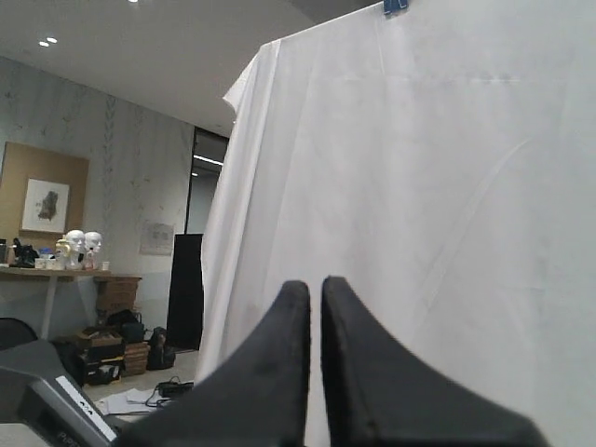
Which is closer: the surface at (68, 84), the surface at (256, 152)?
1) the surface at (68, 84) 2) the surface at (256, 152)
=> 2
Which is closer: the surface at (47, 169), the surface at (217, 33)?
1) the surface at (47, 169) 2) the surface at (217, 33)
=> 2
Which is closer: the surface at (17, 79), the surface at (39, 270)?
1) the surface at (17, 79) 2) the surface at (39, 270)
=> 2
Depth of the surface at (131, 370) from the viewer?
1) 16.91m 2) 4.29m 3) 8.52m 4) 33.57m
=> 2
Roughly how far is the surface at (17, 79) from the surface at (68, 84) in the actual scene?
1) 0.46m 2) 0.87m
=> 1
